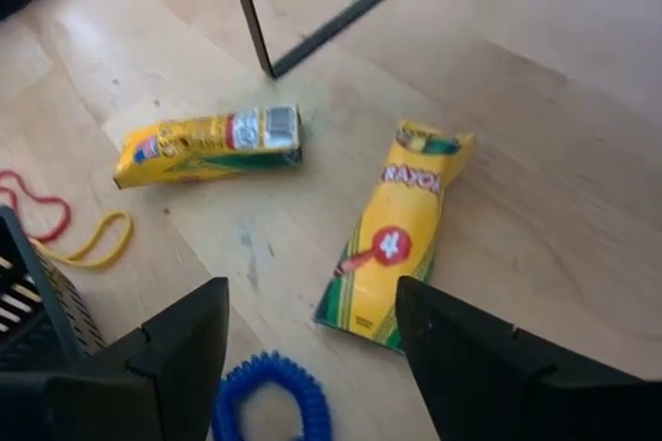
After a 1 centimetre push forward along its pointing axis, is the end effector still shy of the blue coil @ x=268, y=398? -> Yes.
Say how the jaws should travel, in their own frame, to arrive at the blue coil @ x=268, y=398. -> 1.2 centimetres to the left, 6.2 centimetres down, 2.5 centimetres forward.
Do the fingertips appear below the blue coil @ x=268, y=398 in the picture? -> No.
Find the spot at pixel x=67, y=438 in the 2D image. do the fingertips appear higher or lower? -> Higher.
